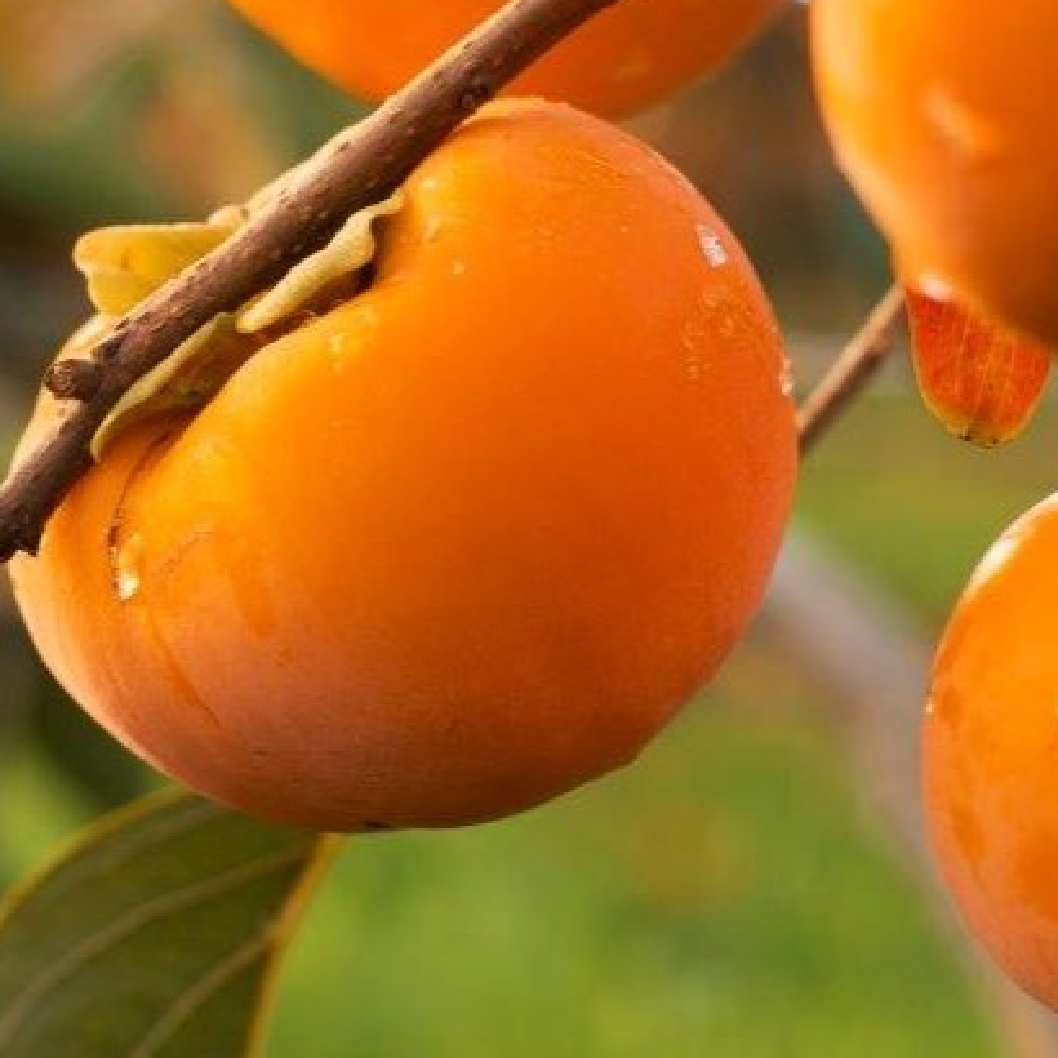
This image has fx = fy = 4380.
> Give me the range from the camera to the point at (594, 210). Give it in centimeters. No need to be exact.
40 centimeters.
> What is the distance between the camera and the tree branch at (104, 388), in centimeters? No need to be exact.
41 centimeters.
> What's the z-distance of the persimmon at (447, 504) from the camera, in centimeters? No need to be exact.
39 centimeters.
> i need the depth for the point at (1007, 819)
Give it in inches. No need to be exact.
17 inches.
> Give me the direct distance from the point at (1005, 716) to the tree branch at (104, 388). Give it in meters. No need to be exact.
0.09 meters.
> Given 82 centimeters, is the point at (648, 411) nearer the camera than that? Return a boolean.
True
